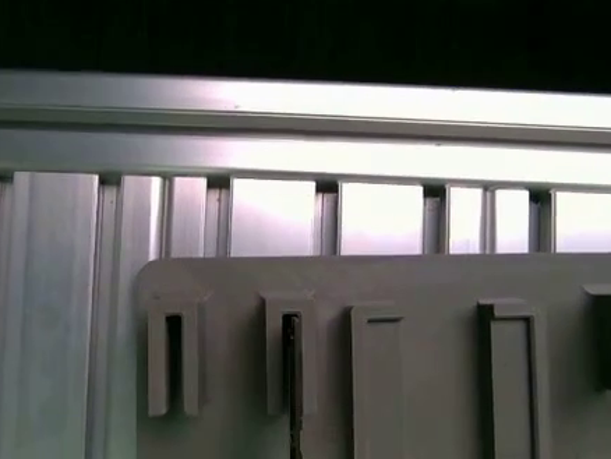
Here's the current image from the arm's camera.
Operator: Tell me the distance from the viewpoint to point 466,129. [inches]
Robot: 8.3in.
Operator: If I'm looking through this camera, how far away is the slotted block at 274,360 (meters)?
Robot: 0.180m.
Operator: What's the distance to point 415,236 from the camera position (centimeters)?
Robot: 20.5cm.
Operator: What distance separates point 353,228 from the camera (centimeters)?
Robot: 20.3cm.
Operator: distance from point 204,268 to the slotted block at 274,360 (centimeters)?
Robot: 4.0cm.
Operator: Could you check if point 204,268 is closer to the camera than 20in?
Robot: Yes.
